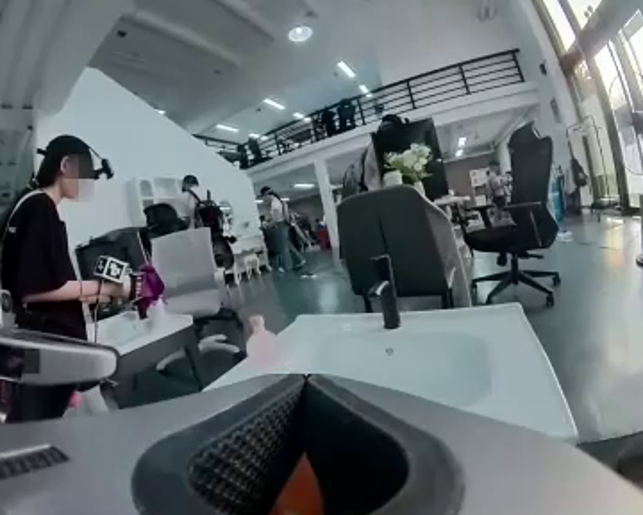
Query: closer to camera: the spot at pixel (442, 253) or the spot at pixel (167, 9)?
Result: The spot at pixel (442, 253)
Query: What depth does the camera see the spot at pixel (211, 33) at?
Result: 5.36 m
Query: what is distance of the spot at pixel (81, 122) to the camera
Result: 2.38 m
